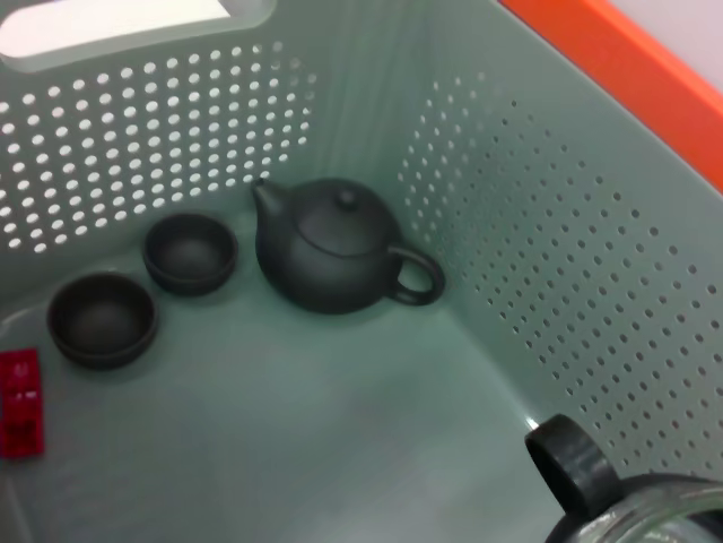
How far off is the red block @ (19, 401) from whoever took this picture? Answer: The camera is separated from the red block @ (19, 401) by 307 mm.
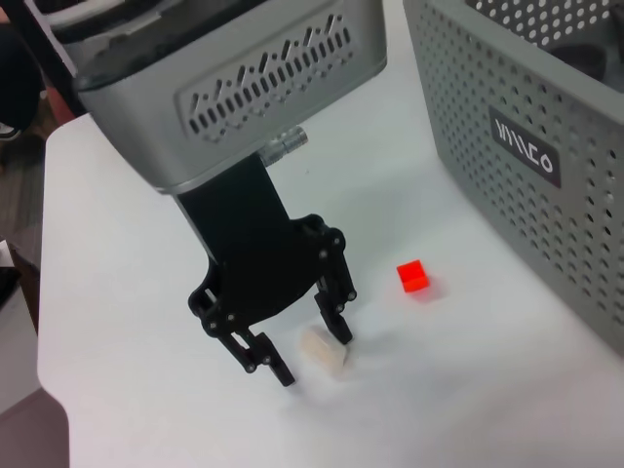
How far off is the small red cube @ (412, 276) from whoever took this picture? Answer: The camera is separated from the small red cube @ (412, 276) by 371 mm.
